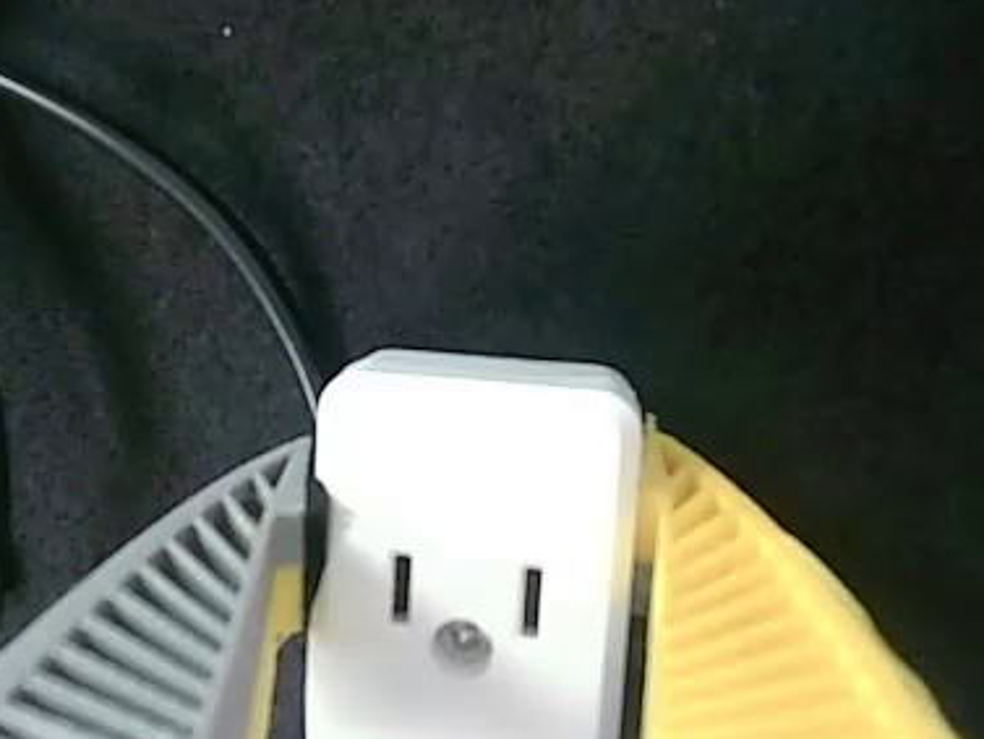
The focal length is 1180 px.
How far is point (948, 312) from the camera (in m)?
0.115
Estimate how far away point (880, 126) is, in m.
0.116
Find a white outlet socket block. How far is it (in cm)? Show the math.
Location: (481, 479)
Endpoints: (309, 635), (621, 657)
Apparent size = √((621 - 309)² + (657 - 635)²) = 313 px
Real size ≈ 3.0 cm
Distance = focal length × real size / apparent size = 1180 × 3.0 / 313 = 11.3 cm
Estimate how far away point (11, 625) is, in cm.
14.8
